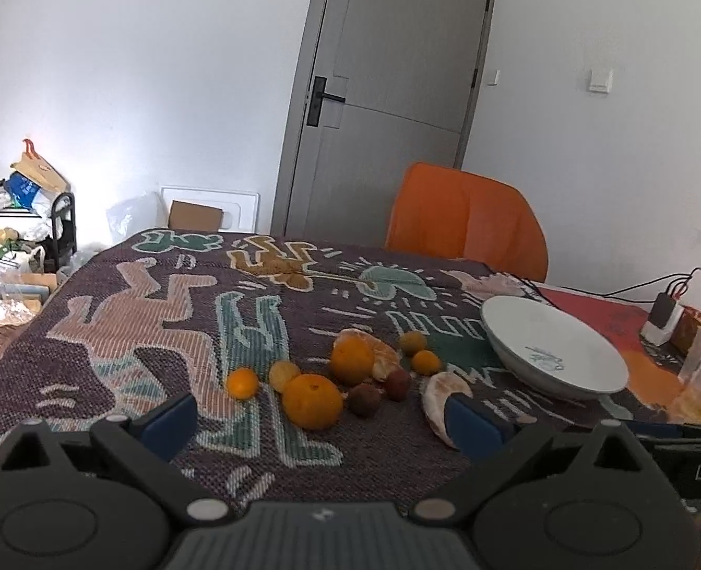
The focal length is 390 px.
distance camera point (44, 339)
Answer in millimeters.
259
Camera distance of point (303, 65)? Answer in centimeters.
153.5
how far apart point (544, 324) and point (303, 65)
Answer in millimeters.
1548
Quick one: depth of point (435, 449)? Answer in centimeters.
27.3
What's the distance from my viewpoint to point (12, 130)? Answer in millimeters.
1269
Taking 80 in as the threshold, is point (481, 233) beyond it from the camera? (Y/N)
N
